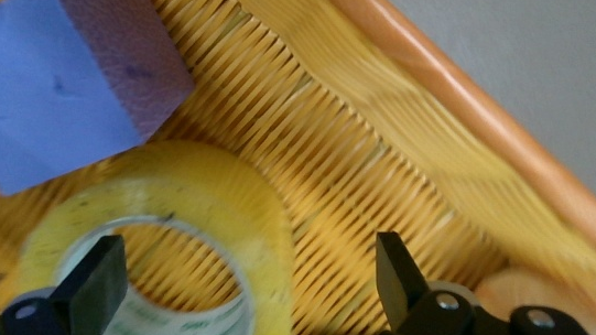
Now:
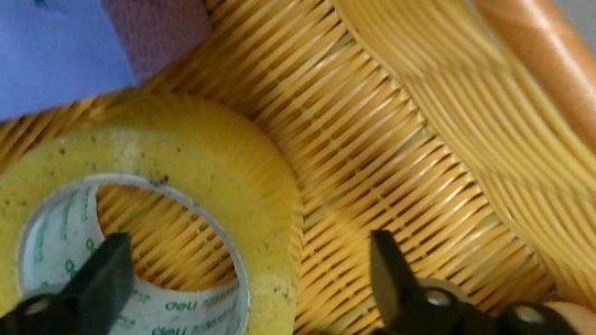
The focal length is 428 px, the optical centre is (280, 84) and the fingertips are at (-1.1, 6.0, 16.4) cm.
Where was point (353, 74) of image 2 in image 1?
[316, 106]
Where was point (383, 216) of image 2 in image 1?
[360, 220]
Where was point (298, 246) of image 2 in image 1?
[289, 258]
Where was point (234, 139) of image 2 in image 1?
[224, 174]
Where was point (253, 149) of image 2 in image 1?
[242, 180]
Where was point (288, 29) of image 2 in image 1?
[257, 75]
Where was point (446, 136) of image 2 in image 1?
[398, 147]
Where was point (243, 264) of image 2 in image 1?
[242, 278]
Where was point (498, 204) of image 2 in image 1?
[449, 197]
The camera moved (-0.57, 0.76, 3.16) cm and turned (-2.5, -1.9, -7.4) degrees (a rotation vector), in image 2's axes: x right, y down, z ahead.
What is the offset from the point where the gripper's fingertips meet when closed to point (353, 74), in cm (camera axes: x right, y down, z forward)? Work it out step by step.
Same point in image 1: (316, 106)
Lens distortion: small
Without the rotation = (316, 106) rotated by (2.5, 1.9, 7.4) degrees = (328, 93)
Parallax in x = 328 - 353 = -25 px
Pixels from centre = 328 - 280 = 48 px
Depth = (focal length * move right - pixels from centre * move ahead) / parallax = (428 * (-0.57) - 48 * 3.16) / (-25) = (-243.96 - 151.68) / (-25) = -395.64 / (-25) = 15.8 cm
Right of the camera = (x - centre x) * depth / focal length = (353 - 280) * 15.8 / 428 = 2.7 cm
Down from the camera = (y - centre y) * depth / focal length = (74 - 84) * 15.8 / 428 = -0.4 cm
From the fingertips = (right, down, depth) - fingertips = (2.7, -0.4, 15.8) - (-1.1, 6.0, 16.4) = (3.8, -6.4, -0.6) cm
Between the fingers? no
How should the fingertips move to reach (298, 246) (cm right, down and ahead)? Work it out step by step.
Same point in image 1: (289, 258)
Lens distortion: small
Without the rotation = (289, 258) rotated by (2.5, 1.9, 7.4) degrees = (282, 237)
Parallax in x = 282 - 298 = -16 px
Pixels from centre = 282 - 280 = 2 px
Depth = (focal length * move right - pixels from centre * move ahead) / parallax = (428 * (-0.57) - 2 * 3.16) / (-16) = (-243.96 - 6.32) / (-16) = -250.28 / (-16) = 15.6 cm
Right of the camera = (x - centre x) * depth / focal length = (298 - 280) * 15.6 / 428 = 0.7 cm
Down from the camera = (y - centre y) * depth / focal length = (246 - 84) * 15.6 / 428 = 5.9 cm
From the fingertips = (right, down, depth) - fingertips = (0.7, 5.9, 15.6) - (-1.1, 6.0, 16.4) = (1.8, -0.1, -0.8) cm
Between the fingers? yes
